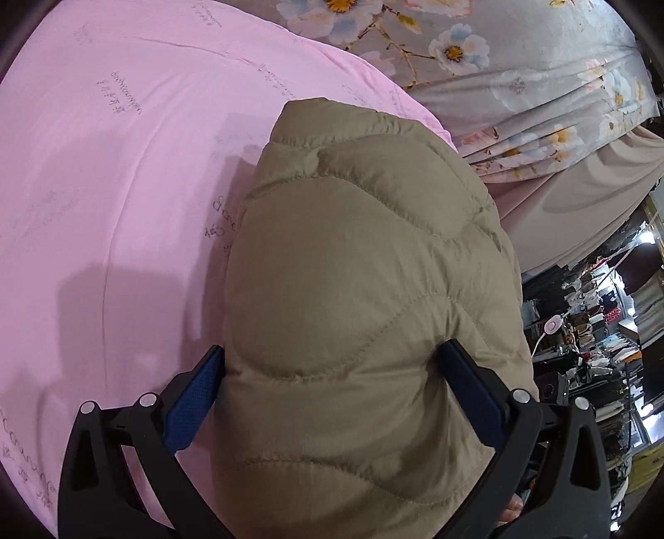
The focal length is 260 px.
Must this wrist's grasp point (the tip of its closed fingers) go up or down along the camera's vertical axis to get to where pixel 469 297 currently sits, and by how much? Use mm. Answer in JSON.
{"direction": "up", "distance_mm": 21}

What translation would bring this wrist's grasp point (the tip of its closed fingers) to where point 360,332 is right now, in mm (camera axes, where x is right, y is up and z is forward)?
(11, 10, -34)

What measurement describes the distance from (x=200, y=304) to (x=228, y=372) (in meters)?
0.050

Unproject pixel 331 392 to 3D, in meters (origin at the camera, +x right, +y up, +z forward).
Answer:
(0.000, -0.047, 0.089)

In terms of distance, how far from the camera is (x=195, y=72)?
7.76 inches

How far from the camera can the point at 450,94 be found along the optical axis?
0.534m

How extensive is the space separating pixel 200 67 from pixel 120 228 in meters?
0.241

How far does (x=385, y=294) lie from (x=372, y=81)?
61.4cm

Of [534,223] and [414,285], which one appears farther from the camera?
[534,223]

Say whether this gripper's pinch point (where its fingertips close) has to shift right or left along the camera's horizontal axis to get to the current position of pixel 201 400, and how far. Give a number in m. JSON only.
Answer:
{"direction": "left", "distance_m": 0.048}

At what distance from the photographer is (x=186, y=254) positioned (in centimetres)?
13.7

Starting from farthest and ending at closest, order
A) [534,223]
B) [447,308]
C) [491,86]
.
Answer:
1. [534,223]
2. [491,86]
3. [447,308]

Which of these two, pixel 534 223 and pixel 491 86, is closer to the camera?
pixel 491 86

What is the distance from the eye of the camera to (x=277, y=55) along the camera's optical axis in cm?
30.6

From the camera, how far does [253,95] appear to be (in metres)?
0.246

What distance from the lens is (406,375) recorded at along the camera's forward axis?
97 millimetres

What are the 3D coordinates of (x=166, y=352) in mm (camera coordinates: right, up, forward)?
(-87, -44, 109)

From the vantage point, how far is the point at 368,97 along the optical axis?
469mm

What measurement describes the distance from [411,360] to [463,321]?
0.110 ft

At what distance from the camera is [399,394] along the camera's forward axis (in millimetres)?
94

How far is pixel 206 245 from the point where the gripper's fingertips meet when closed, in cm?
9.5

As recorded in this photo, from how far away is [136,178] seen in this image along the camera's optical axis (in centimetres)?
12.6

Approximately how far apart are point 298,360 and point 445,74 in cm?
73.6

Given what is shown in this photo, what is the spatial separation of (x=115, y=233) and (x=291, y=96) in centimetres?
29.2

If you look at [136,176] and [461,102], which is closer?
[136,176]

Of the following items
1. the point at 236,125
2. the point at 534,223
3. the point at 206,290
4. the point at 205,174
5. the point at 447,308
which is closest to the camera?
the point at 447,308

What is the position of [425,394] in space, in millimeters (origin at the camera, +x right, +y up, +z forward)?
(41, -55, 96)
